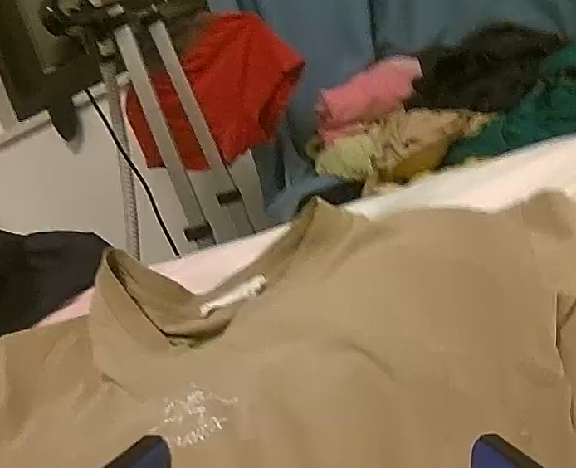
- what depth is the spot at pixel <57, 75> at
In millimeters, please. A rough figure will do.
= 1698
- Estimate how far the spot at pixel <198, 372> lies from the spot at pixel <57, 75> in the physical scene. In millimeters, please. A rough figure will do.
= 1576
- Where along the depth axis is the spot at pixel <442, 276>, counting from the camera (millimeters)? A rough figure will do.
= 336
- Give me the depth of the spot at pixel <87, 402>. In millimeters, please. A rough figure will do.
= 389
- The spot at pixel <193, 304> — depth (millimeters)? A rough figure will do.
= 482
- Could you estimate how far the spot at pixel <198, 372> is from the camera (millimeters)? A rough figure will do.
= 365
